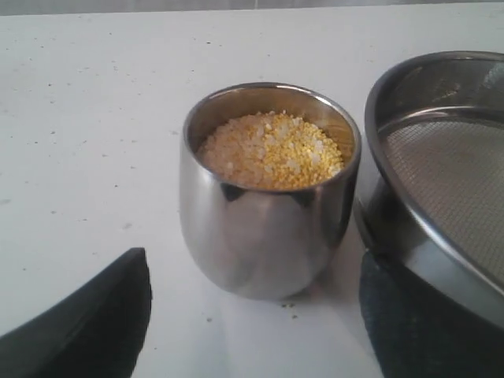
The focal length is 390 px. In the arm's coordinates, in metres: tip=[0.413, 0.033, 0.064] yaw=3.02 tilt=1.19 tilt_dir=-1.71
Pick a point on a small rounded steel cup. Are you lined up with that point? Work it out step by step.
Small rounded steel cup: at (264, 228)
Spot straight below the gripper: (244, 361)
Offset right in the picture ≈ 0.004 m
Offset up in the picture ≈ 0.026 m
Picture right, in the arm's axes = (cos(yaw), sin(yaw)) = (cos(3.02), sin(3.02)) = (-0.993, 0.121)
Picture up, in the arm's axes = (-sin(yaw), cos(yaw)) = (-0.121, -0.993)
Move = offset right × picture right + offset up × picture up = 0.004 × (-0.993, 0.121) + 0.026 × (-0.121, -0.993) = (-0.007, -0.025) m
Goal = tip + move = (0.413, 0.033) + (-0.007, -0.025) = (0.406, 0.008) m
Distance to move = √((-0.007)² + (-0.025)²) = 0.026 m
Lined up (within 0.02 m)? 0.026 ≥ 0.02, so no
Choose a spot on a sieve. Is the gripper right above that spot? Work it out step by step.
Sieve: at (441, 173)
Spot straight below the gripper: (244, 361)
Offset right in the picture ≈ 0.112 m
Offset up in the picture ≈ 0.101 m
Picture right, in the arm's axes = (cos(yaw), sin(yaw)) = (cos(3.02), sin(3.02)) = (-0.993, 0.121)
Picture up, in the arm's axes = (-sin(yaw), cos(yaw)) = (-0.121, -0.993)
Move = offset right × picture right + offset up × picture up = 0.112 × (-0.993, 0.121) + 0.101 × (-0.121, -0.993) = (-0.123, -0.087) m
Goal = tip + move = (0.413, 0.033) + (-0.123, -0.087) = (0.290, -0.054) m
Distance to move = √((-0.123)² + (-0.087)²) = 0.151 m
Lined up (within 0.02 m)? 0.151 ≥ 0.02, so no
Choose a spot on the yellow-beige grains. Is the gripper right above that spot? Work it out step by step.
Yellow-beige grains: at (272, 150)
Spot straight below the gripper: (244, 361)
Offset right in the picture ≈ 0.008 m
Offset up in the picture ≈ 0.068 m
Picture right, in the arm's axes = (cos(yaw), sin(yaw)) = (cos(3.02), sin(3.02)) = (-0.993, 0.121)
Picture up, in the arm's axes = (-sin(yaw), cos(yaw)) = (-0.121, -0.993)
Move = offset right × picture right + offset up × picture up = 0.008 × (-0.993, 0.121) + 0.068 × (-0.121, -0.993) = (-0.016, -0.067) m
Goal = tip + move = (0.413, 0.033) + (-0.016, -0.067) = (0.397, -0.034) m
Distance to move = √((-0.016)² + (-0.067)²) = 0.069 m
Lined up (within 0.02 m)? 0.069 ≥ 0.02, so no
